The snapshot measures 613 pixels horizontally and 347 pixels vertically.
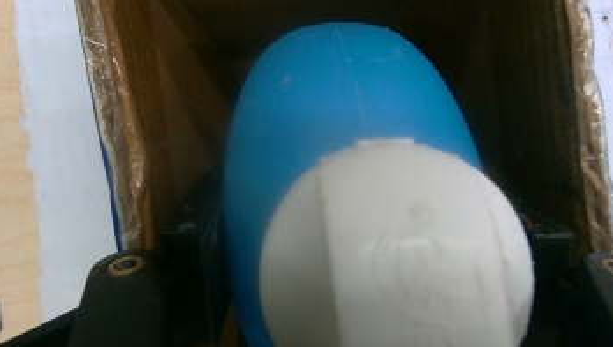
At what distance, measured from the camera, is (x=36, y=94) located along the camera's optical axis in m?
0.246

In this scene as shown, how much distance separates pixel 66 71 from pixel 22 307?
160 millimetres

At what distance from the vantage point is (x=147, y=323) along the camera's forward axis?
0.058 meters

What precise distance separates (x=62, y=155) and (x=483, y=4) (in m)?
0.253

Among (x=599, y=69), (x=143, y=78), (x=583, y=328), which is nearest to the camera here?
(x=583, y=328)

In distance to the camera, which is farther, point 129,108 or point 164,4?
point 164,4

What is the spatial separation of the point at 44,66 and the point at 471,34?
10.05 inches

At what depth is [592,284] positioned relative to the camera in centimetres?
6.3

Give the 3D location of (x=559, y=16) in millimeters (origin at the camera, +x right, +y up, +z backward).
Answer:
(52, 32, -77)

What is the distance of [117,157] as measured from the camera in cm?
7.9

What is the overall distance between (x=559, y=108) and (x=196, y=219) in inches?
3.17

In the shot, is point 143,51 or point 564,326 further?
point 143,51

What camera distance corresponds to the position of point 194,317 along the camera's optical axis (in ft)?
0.247

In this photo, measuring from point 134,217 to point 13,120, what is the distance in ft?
0.813

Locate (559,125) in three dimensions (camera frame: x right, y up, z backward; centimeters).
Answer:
(5.6, 1.1, -8.4)

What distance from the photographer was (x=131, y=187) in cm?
8.2

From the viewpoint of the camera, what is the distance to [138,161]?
3.22 inches

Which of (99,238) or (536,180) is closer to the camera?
(536,180)

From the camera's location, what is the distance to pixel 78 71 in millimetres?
243

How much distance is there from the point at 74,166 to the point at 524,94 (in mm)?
255

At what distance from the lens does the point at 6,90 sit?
0.250m

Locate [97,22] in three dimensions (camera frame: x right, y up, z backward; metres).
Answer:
(-0.041, 0.030, -0.075)

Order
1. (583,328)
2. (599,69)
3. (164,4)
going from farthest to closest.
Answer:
(599,69), (164,4), (583,328)
